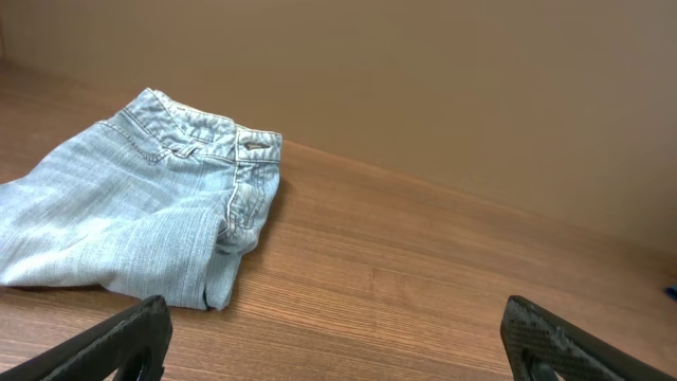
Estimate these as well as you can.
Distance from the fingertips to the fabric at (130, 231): 22.5 centimeters.
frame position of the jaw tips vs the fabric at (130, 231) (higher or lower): Lower.
